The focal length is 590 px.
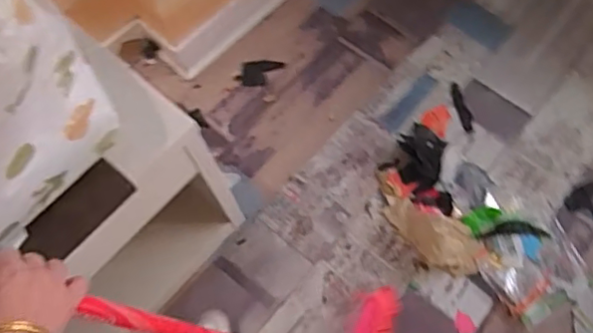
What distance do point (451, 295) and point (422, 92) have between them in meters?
0.47

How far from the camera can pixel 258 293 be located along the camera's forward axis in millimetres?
1225

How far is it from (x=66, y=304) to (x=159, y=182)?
1.368 ft

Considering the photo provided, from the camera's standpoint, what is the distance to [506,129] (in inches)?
51.55

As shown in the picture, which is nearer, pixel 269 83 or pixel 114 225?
pixel 114 225

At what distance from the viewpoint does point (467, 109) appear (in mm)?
1332

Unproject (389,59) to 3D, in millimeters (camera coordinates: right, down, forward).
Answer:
(228, -258, 1387)

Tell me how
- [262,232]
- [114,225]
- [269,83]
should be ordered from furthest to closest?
[269,83] → [262,232] → [114,225]

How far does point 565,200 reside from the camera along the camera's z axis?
124.3 centimetres

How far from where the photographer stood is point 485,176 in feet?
4.14

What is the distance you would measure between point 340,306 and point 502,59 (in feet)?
2.30

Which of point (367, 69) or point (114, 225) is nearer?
point (114, 225)

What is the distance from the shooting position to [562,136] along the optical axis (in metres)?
1.31

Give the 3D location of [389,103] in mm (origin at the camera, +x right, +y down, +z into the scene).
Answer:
(223, -149, 1364)

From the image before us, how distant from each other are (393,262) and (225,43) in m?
0.63

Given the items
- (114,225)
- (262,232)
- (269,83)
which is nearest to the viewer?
(114,225)

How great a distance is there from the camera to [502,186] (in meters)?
1.25

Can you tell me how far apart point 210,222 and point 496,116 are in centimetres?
68.1

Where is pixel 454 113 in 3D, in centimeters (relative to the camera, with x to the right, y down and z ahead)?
(37.3, -12.4, 133.4)

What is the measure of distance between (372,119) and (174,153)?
1.931 ft

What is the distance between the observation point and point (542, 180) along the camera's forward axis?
4.094ft

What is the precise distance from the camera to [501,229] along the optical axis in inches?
47.60
